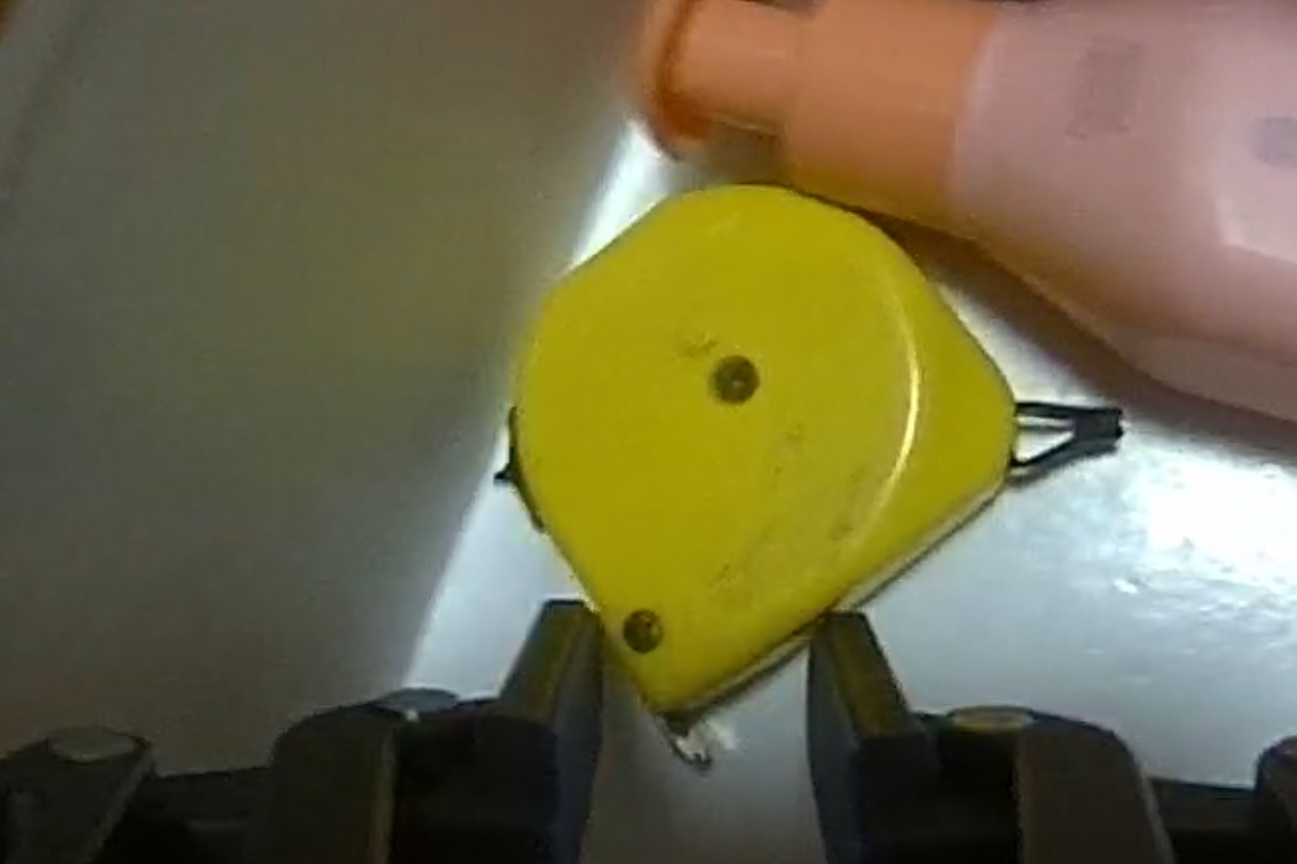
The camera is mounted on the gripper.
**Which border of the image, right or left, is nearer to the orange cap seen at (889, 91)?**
right

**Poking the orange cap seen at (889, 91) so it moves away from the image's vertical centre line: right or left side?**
left

